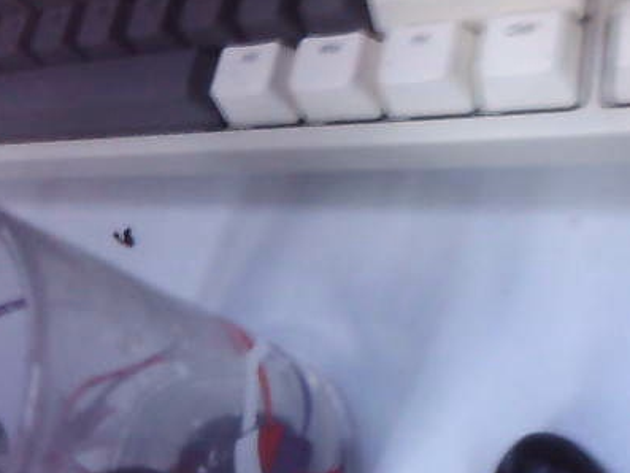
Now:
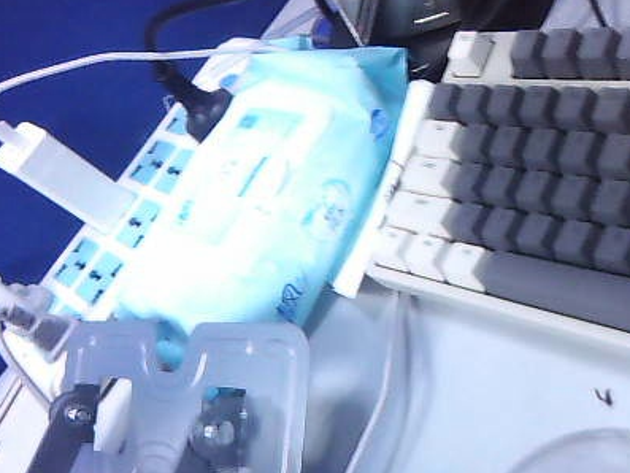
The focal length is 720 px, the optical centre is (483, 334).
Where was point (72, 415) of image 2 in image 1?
out of view
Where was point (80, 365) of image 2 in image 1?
out of view
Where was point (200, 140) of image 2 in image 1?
out of view
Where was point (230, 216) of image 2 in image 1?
out of view
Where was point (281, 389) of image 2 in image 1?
out of view
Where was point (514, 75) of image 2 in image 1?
out of view
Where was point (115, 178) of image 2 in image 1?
out of view
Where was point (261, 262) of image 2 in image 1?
out of view
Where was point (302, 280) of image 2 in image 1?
out of view
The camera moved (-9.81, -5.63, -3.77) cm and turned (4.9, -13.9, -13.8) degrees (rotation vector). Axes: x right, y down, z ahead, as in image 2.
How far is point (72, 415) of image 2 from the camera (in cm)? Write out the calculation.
In image 1: out of view, so can't triangulate
Estimated depth ≈ 37.4 cm
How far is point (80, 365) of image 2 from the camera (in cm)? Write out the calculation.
In image 1: out of view, so can't triangulate
Estimated depth ≈ 40.3 cm
